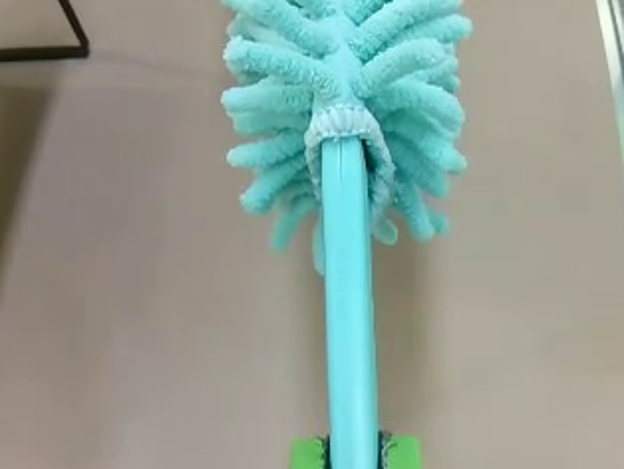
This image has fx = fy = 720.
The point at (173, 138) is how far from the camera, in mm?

491 mm.

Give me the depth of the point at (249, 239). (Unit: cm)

45 cm.

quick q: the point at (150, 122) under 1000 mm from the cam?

Yes.

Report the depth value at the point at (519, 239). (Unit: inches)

17 in.

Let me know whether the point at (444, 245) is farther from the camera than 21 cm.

Yes.

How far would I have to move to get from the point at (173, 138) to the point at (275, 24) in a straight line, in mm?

344 mm.

